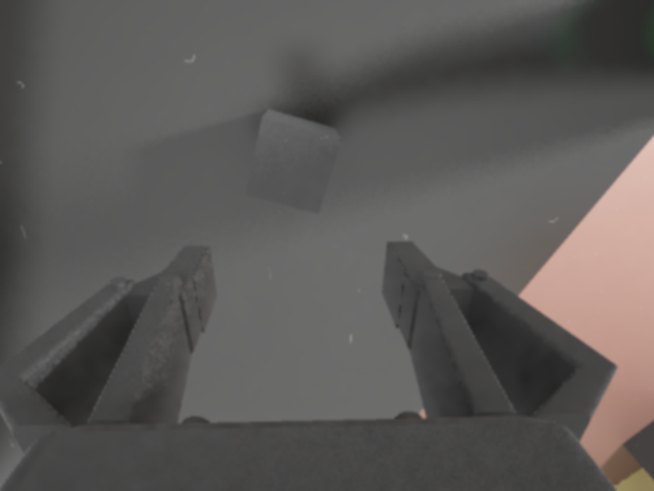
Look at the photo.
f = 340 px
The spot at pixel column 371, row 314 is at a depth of 39.8 cm.
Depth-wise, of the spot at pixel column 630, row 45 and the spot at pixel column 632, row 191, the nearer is the spot at pixel column 630, row 45.
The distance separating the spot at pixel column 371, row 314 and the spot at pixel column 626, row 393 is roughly 175.3 cm.
